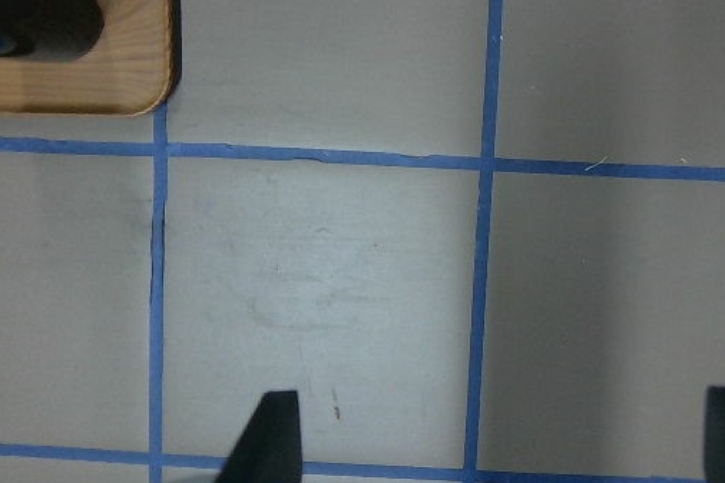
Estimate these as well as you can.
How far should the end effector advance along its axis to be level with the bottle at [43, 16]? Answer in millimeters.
266 mm
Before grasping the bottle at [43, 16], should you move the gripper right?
no
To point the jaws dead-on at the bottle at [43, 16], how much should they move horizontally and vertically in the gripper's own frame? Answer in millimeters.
left 264 mm; up 123 mm
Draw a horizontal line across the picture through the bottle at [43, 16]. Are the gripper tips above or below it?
below
